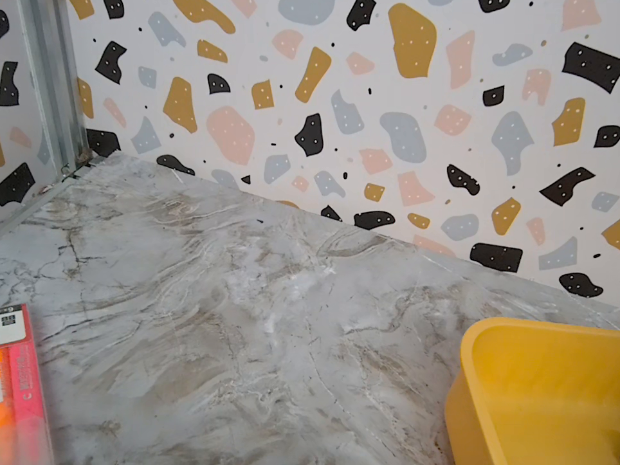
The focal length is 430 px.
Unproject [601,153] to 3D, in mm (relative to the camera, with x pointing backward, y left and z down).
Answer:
(-435, -272, -65)

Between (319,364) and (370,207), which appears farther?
(370,207)

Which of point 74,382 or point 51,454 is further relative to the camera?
point 74,382

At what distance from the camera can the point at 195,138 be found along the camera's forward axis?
20.08 inches

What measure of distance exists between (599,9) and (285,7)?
258 mm

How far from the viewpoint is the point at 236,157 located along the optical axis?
51.0 centimetres

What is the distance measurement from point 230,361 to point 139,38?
0.33m

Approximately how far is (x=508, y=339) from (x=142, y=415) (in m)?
0.26

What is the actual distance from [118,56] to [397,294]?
37.4cm

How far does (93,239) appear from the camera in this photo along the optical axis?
1.308ft

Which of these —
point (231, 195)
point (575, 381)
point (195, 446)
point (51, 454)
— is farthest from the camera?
point (231, 195)

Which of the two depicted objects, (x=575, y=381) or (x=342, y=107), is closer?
(x=575, y=381)

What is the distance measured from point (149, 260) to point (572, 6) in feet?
1.33

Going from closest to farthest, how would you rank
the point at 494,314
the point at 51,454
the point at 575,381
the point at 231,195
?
the point at 51,454, the point at 575,381, the point at 494,314, the point at 231,195

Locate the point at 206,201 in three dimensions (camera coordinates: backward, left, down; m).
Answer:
(-0.481, 0.115, -0.029)

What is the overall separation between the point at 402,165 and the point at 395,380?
224 mm

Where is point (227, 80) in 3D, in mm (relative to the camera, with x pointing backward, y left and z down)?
(-471, 88, -143)

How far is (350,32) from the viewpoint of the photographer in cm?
42.9

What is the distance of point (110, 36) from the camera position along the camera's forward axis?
1.548ft

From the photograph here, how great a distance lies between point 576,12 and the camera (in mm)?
390

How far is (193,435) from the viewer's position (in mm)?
267

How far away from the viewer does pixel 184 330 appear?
1.099 ft

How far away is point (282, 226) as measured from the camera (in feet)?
1.55
